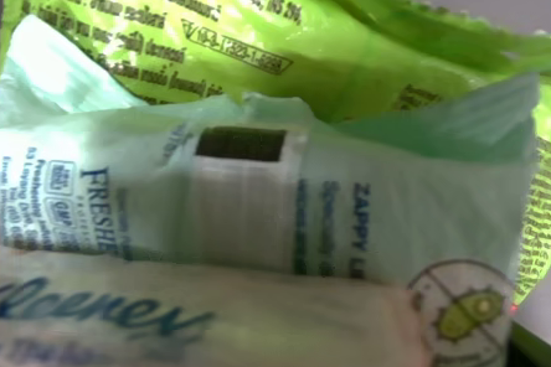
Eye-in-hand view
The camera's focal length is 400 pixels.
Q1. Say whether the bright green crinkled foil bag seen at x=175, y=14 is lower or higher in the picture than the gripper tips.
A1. The bright green crinkled foil bag seen at x=175, y=14 is higher in the picture.

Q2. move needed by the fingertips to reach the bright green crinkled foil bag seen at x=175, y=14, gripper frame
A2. 1.4 cm left, 6.4 cm up and 0.1 cm forward in the hand's frame.

